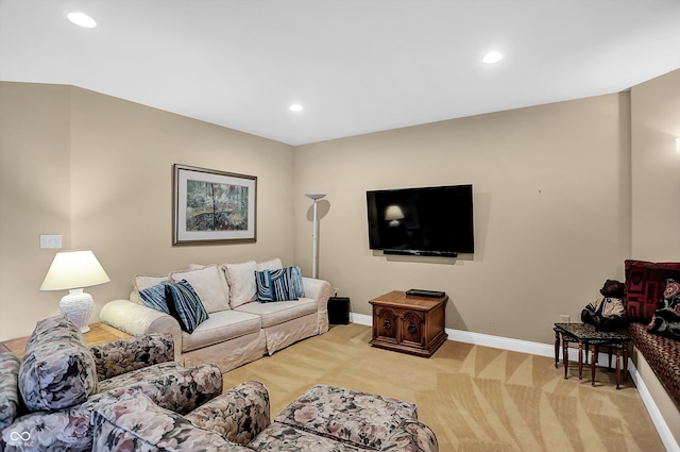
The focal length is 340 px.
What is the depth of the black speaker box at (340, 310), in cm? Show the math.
Edges: (337, 296), (337, 325)
True span ≈ 40.4 cm
Apparent span = 325 − 296 = 29 px
Distance from the camera = focal length × true span ÷ apparent span = 340 × 40.4 ÷ 29 = 473.7 cm
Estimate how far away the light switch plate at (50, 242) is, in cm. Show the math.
Edges: (39, 241), (62, 241)
True span ≈ 19.9 cm
Apparent span = 62 − 39 = 23 px
Distance from the camera = focal length × true span ÷ apparent span = 340 × 19.9 ÷ 23 = 294.2 cm
